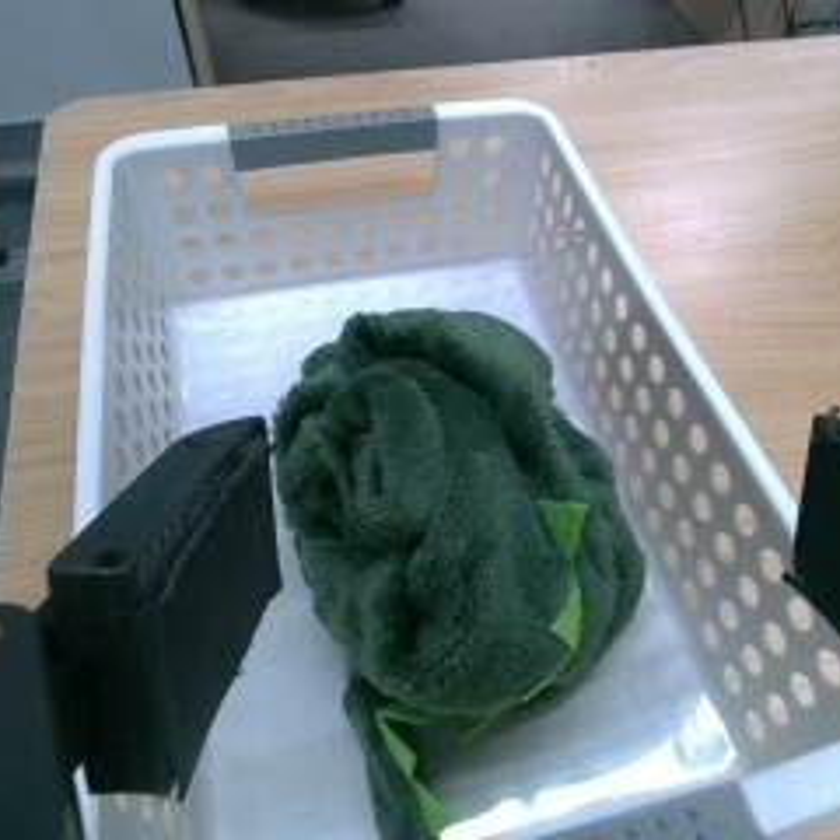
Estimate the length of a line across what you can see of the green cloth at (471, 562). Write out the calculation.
True span ≈ 11.2 cm
Opposite edges: (395, 311), (515, 706)
Span in the image = √((515 − 395)² + (706 − 311)²) = 413 px
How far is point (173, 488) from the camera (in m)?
0.079
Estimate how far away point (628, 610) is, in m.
0.222
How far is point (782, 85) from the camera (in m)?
0.475
